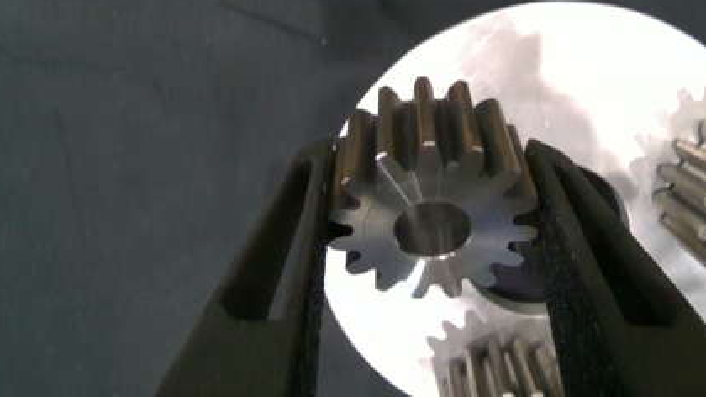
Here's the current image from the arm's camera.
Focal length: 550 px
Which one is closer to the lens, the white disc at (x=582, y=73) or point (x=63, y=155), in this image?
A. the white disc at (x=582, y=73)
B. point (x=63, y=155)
A
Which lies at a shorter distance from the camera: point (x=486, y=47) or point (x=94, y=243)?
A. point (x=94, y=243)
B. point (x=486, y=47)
B
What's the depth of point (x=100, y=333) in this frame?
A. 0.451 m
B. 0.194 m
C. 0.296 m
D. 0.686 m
B
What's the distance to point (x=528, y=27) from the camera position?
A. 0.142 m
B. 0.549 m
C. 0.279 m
A
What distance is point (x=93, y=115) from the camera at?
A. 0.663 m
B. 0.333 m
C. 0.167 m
C
